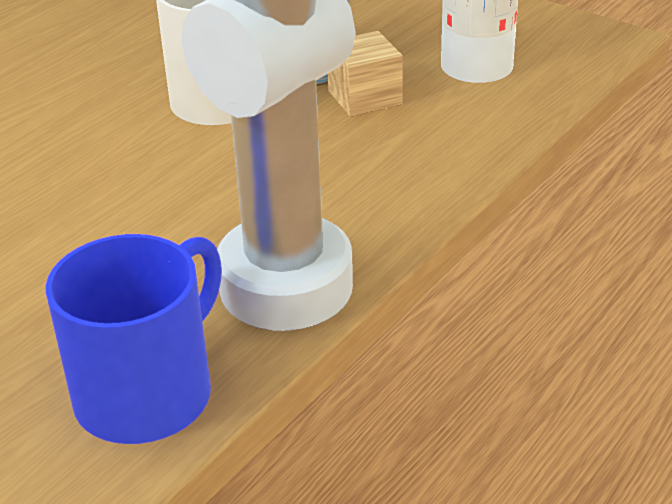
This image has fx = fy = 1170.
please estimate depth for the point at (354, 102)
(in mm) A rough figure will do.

Around 899 millimeters.

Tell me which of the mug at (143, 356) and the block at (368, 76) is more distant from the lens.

The block.

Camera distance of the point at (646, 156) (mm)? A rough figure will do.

Around 2505 millimeters.

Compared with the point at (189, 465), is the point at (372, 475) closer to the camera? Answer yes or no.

No.

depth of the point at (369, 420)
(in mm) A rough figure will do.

Around 1908 millimeters.

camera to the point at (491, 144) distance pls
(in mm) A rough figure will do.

Around 870 millimeters.

